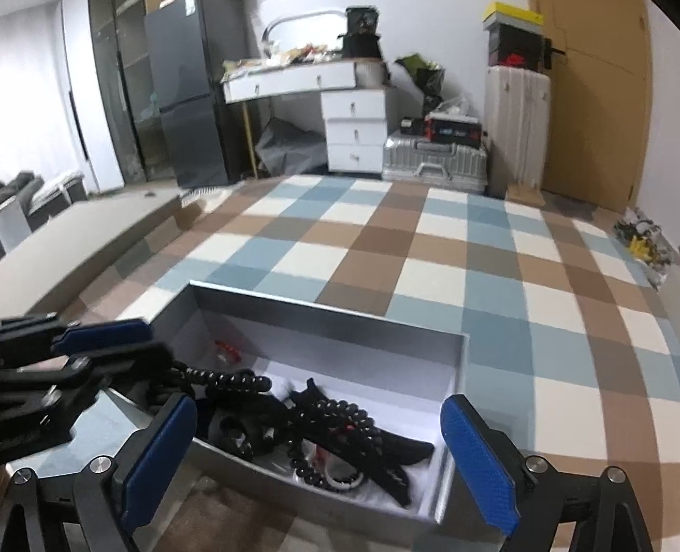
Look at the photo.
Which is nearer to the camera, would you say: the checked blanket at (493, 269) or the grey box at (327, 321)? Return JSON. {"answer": "grey box"}
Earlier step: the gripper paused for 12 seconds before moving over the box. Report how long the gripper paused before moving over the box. The gripper paused for 12 seconds.
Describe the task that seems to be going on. A gripper appears to be putting dark beaded accessories into a box or taking them out.
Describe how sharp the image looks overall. Somewhat soft, with some motion blur
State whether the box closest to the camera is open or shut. Open
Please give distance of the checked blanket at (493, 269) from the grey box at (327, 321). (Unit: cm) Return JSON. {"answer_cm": 21.9}
